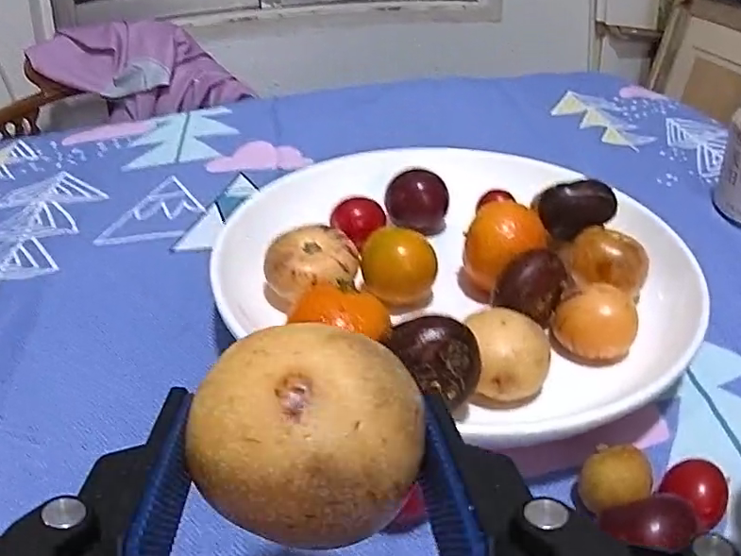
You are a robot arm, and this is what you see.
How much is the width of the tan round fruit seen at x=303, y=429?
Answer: About 42 millimetres
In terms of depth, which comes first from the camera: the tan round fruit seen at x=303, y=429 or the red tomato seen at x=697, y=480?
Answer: The tan round fruit
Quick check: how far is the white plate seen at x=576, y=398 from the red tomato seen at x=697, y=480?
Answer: About 72 millimetres
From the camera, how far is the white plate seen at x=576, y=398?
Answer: About 228 millimetres
